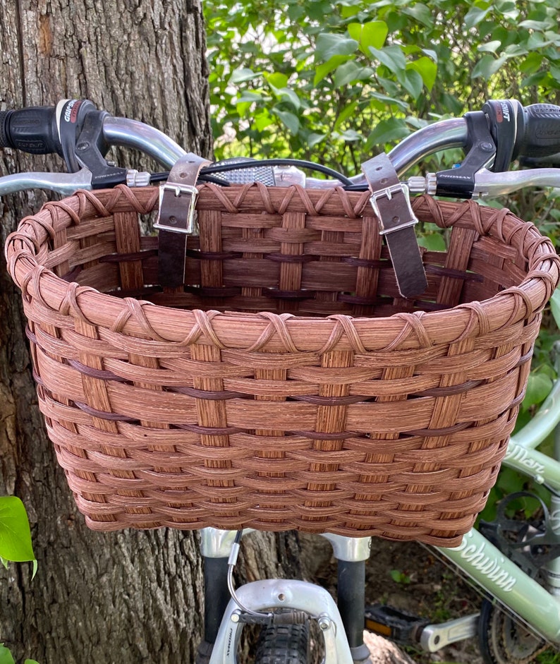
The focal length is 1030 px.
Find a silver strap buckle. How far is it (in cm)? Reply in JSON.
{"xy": [385, 219], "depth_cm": 78.0}
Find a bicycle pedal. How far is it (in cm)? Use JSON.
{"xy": [394, 624], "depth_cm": 119.7}
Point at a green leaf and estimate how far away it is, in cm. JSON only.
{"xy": [387, 133], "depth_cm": 105.1}
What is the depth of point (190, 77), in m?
0.998
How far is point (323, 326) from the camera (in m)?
0.623
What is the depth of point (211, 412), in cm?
65.6
